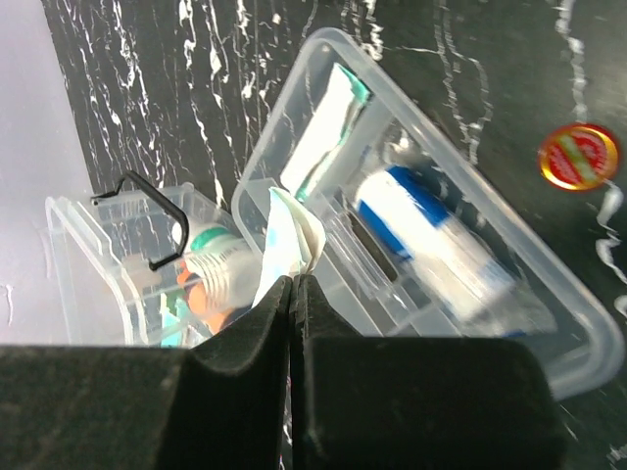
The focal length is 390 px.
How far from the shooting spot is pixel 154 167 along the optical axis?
43.5 centimetres

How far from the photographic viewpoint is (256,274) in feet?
0.961

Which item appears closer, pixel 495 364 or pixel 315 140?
pixel 495 364

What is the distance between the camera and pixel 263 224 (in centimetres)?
29.7

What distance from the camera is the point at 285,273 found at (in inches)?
5.38

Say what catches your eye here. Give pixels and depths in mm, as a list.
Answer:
- tube [430, 235]: 174 mm
- packet [288, 235]: 137 mm

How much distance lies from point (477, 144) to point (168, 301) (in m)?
0.194

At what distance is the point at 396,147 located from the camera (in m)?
0.209

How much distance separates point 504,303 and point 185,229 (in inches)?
7.55

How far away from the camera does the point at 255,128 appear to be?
0.958 ft

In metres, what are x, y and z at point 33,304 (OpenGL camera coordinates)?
(-0.435, -0.101, -0.591)

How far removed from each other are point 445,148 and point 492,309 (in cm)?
8.0

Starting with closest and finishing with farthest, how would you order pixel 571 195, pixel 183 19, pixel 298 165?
1. pixel 571 195
2. pixel 298 165
3. pixel 183 19

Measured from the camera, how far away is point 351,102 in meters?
0.212

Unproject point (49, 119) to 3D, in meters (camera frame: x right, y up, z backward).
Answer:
(-0.424, 0.190, -0.611)

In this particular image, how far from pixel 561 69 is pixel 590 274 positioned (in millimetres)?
84

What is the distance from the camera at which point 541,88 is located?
0.510 feet

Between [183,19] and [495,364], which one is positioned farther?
[183,19]
